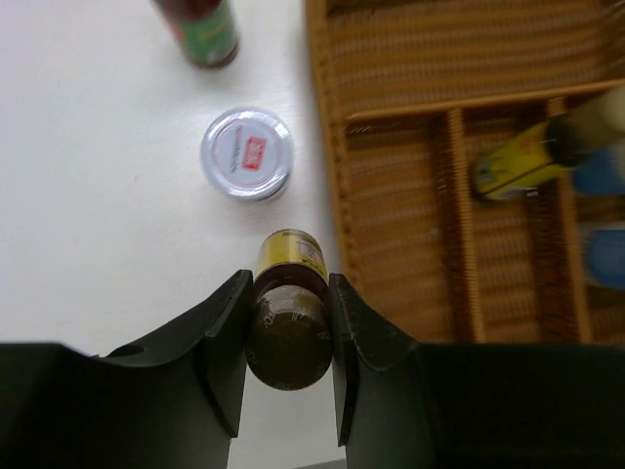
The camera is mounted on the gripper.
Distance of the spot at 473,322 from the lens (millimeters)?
308 mm.
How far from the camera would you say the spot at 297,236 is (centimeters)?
19.7 cm.
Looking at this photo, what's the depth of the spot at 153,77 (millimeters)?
337 mm.
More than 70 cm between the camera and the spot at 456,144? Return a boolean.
False
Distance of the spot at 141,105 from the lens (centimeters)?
33.8 cm.
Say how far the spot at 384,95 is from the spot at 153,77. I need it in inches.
8.1 in.
